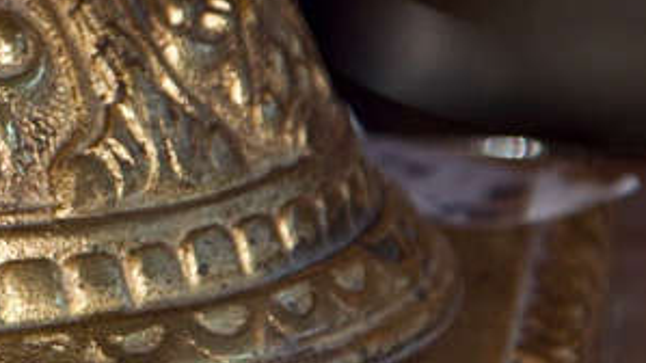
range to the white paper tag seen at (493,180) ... 48.7 centimeters
